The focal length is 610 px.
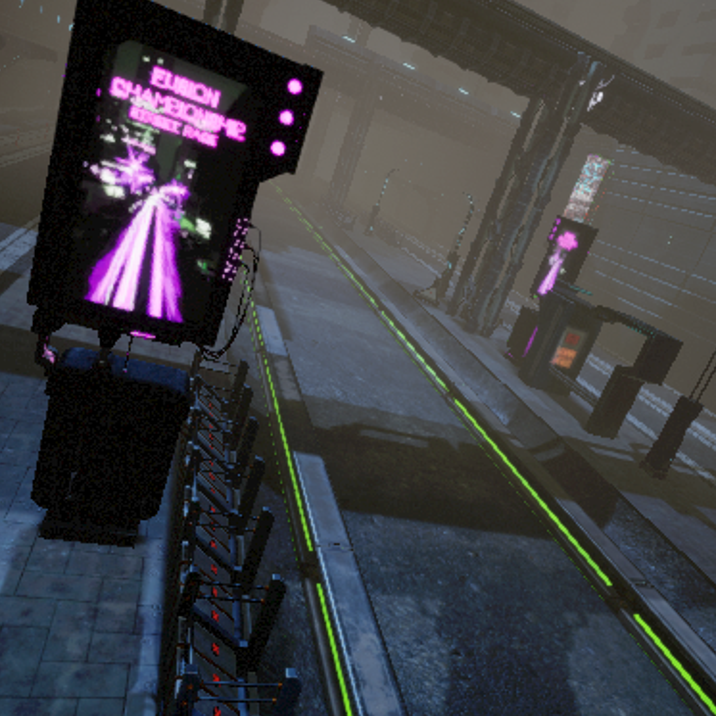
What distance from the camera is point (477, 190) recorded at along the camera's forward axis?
61.7 meters

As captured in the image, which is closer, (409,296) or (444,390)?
(444,390)

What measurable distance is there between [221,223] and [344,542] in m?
5.73

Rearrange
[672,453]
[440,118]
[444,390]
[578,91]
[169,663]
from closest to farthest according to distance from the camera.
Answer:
[169,663]
[672,453]
[444,390]
[578,91]
[440,118]

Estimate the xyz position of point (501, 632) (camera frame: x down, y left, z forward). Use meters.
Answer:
(4.79, -2.53, 10.38)

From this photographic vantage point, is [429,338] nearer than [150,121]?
No

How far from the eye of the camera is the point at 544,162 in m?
25.5

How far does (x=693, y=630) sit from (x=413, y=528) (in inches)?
221

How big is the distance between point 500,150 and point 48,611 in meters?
59.0

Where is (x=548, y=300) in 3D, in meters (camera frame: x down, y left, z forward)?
(-2.12, -7.13, 22.59)

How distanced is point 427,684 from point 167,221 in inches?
284

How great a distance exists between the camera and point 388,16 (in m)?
22.2

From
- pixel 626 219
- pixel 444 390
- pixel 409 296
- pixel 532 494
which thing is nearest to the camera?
pixel 532 494

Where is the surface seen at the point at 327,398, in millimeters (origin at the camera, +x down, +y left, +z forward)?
(1189, 834, 17841)

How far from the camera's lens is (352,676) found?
7.52m

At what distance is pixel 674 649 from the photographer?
35.7 feet

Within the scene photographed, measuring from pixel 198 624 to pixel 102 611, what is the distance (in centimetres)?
136

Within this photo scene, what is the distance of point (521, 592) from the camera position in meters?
11.7

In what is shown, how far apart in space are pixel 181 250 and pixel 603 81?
23.7 metres

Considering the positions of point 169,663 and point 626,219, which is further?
point 626,219

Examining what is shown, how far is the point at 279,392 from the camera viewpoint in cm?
1517

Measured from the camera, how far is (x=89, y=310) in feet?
22.4

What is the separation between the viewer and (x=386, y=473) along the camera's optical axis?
1463cm
